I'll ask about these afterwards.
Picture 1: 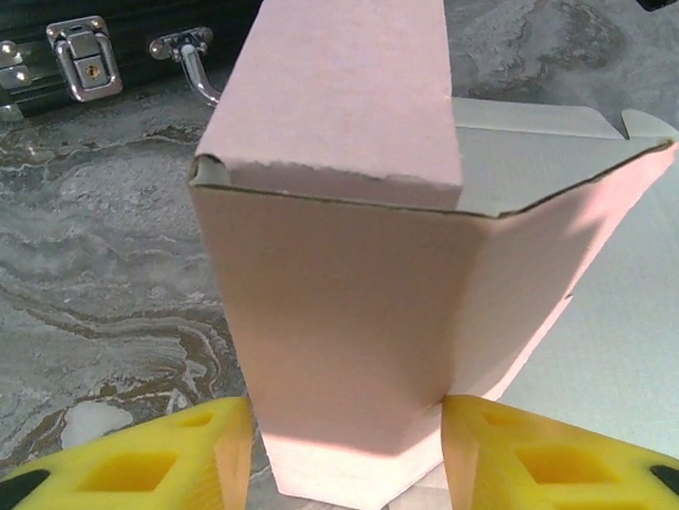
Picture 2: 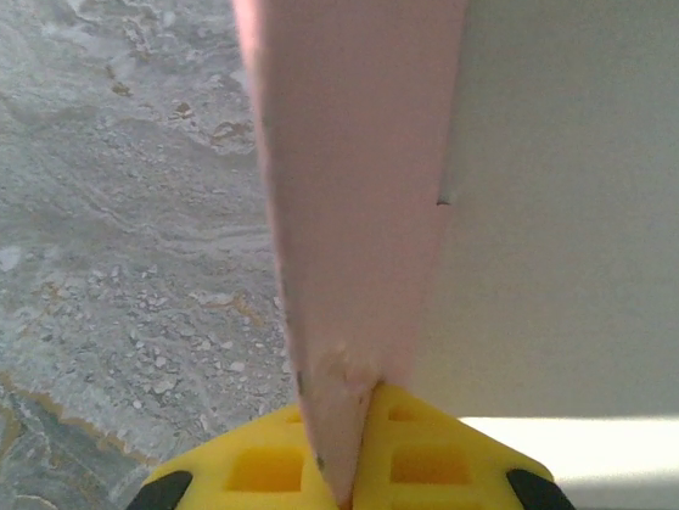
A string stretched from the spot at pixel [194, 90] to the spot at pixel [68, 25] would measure 91 mm.
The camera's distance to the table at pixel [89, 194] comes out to 179 mm.
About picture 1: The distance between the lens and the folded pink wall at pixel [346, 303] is 66 mm.
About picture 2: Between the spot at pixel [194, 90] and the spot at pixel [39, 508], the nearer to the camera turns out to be the spot at pixel [39, 508].
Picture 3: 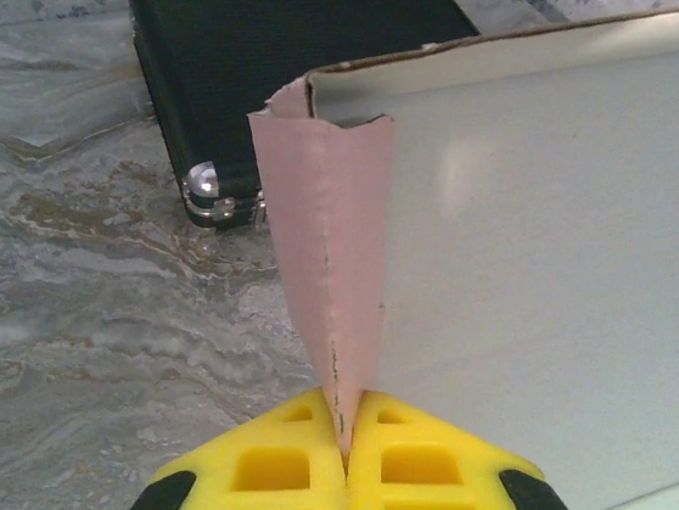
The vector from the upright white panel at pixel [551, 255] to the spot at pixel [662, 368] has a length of 70 mm.
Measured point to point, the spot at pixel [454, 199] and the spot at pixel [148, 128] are 330 mm apart.
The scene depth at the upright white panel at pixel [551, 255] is 115 mm.
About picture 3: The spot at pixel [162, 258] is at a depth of 315 mm.
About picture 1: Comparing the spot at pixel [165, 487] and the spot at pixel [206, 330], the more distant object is the spot at pixel [206, 330].
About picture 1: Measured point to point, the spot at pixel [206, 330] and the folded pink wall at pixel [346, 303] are 128 mm apart.
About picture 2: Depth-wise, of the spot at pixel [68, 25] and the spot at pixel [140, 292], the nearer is the spot at pixel [140, 292].
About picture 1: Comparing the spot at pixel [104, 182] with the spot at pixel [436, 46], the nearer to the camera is the spot at pixel [436, 46].
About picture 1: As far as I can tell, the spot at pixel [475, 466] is 74 mm from the camera.
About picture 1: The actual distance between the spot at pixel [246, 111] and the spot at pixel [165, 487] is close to 49 mm.
